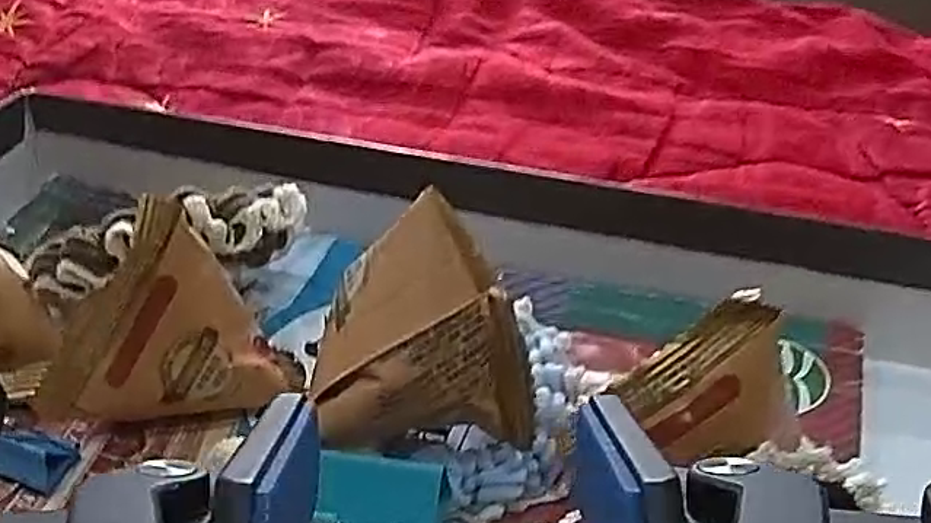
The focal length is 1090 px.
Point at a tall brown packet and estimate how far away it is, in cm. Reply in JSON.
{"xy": [421, 345], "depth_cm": 21.7}
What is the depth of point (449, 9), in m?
0.519
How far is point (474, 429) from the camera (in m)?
0.234
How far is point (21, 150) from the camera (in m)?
0.350
